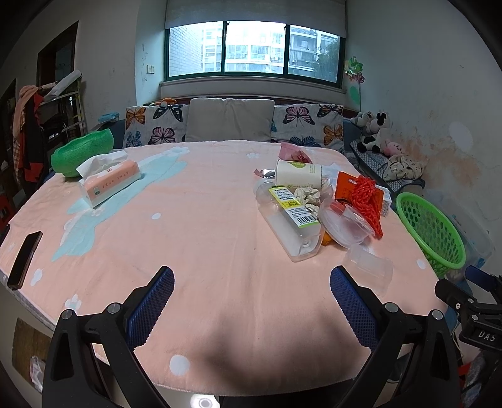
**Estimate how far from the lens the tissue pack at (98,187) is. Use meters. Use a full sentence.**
The estimated depth of the tissue pack at (98,187) from the camera is 0.334 meters.

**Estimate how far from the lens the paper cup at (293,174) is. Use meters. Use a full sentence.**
The estimated depth of the paper cup at (293,174) from the camera is 0.325 meters.

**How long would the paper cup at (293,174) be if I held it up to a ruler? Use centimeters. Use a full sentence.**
Along its longest axis, the paper cup at (293,174) measures 8.1 centimeters.

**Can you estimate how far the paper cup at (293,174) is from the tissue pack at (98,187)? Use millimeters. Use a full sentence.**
The paper cup at (293,174) lies at a distance from the tissue pack at (98,187) of about 417 millimeters.

